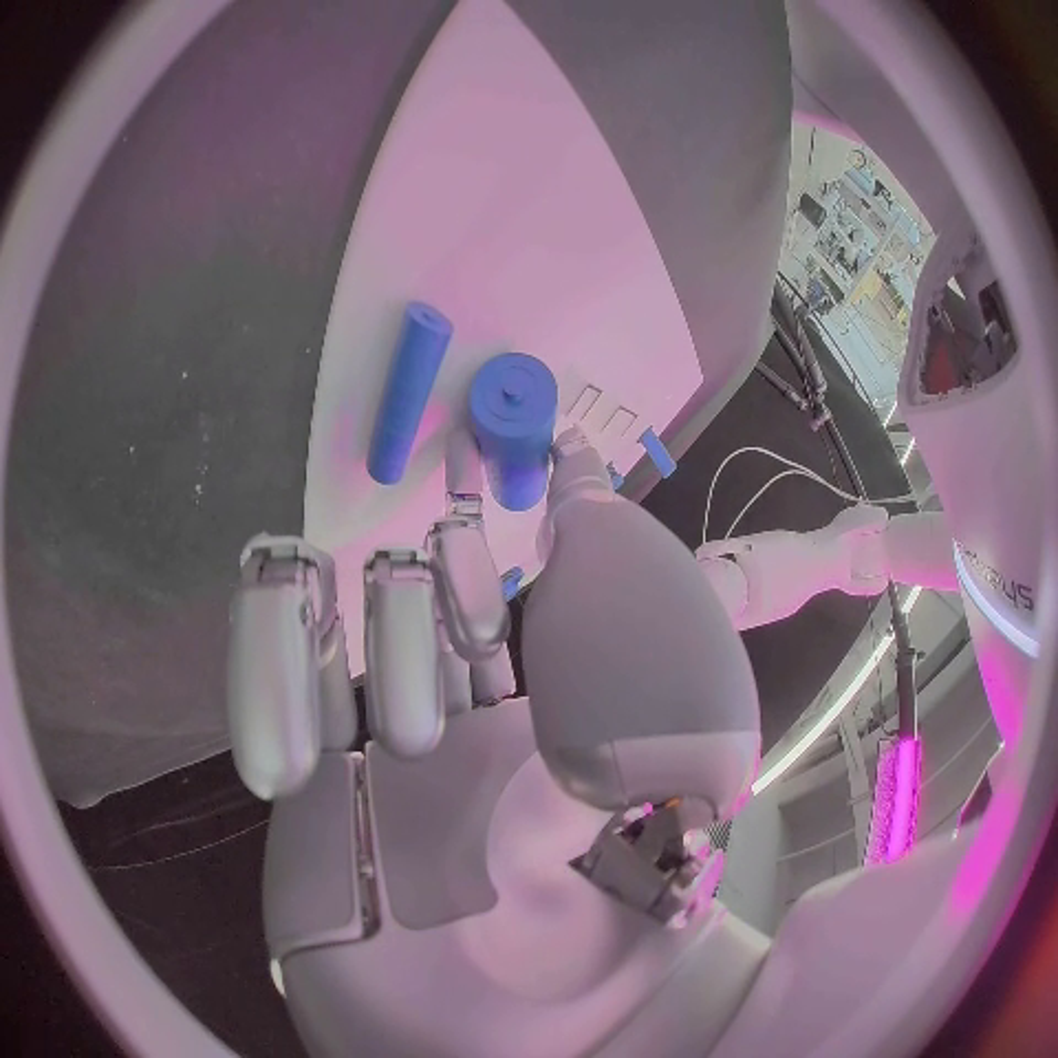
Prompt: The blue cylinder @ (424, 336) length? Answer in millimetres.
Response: 48 millimetres

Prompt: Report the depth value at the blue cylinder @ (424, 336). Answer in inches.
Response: 2.7 inches

